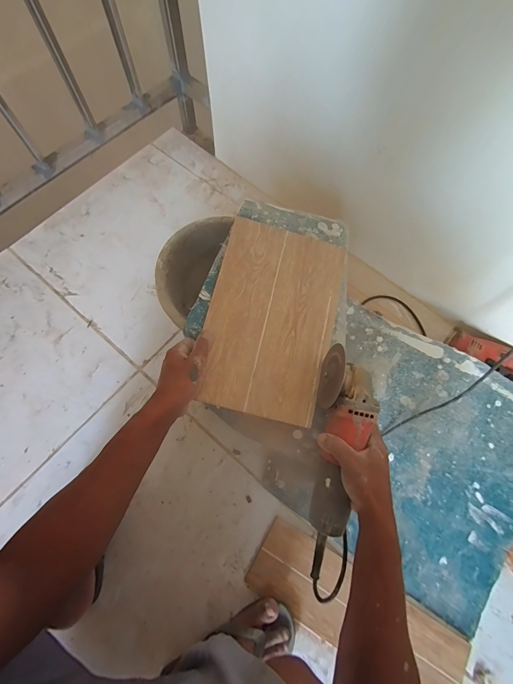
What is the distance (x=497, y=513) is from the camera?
59.7 centimetres

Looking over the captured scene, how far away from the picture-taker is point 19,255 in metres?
0.795

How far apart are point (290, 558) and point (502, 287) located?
0.676 meters

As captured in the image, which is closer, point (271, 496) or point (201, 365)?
point (201, 365)

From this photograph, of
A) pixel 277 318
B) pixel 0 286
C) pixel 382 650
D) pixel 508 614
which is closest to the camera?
pixel 382 650

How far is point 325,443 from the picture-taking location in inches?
16.99

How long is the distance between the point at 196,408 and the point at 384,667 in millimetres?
488

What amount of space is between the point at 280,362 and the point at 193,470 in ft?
1.038

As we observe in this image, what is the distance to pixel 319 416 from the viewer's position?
52.4 centimetres

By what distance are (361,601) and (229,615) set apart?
12.61 inches

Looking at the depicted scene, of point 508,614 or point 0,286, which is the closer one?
point 508,614

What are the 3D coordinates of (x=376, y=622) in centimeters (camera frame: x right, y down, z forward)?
(13.6, 32.0, 34.6)

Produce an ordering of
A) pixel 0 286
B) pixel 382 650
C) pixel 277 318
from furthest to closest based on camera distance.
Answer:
pixel 0 286 > pixel 277 318 > pixel 382 650

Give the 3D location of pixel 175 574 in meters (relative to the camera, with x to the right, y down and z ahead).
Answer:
(-0.155, 0.441, 0.575)

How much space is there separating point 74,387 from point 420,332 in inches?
32.30

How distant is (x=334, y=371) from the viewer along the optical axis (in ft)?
1.454

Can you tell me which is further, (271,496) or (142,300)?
(142,300)

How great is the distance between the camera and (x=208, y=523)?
0.604 metres

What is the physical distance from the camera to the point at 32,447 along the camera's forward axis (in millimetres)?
640

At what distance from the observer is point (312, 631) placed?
55.1 centimetres

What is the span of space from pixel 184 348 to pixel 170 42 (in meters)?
0.873

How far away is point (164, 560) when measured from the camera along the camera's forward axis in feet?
1.914

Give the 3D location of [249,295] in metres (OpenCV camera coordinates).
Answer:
(-0.012, -0.081, 0.522)
